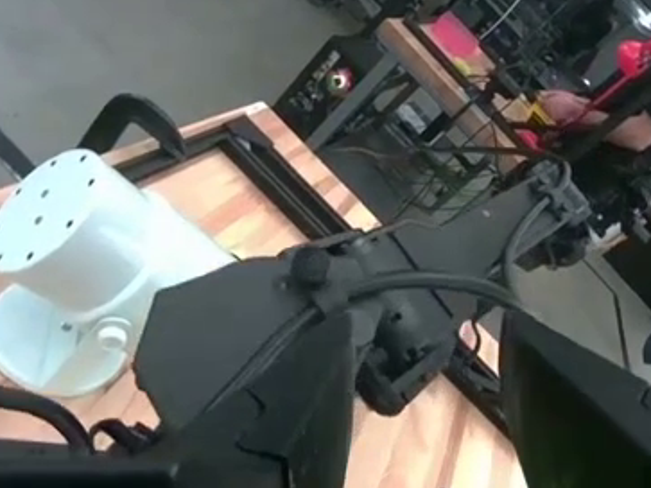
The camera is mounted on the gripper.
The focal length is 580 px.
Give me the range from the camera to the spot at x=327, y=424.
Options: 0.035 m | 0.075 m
0.075 m
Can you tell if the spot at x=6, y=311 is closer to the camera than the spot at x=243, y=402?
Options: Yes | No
No
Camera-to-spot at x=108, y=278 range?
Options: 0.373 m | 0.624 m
0.373 m
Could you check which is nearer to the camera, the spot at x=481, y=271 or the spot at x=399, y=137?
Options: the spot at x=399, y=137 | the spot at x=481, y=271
the spot at x=481, y=271
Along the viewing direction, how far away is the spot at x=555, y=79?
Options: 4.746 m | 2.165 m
2.165 m
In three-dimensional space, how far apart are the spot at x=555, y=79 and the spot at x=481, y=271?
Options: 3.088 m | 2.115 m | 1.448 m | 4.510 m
2.115 m
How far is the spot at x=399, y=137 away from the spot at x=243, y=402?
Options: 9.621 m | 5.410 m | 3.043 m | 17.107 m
3.043 m
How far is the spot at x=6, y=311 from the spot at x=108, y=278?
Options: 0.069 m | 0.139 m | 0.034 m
0.139 m
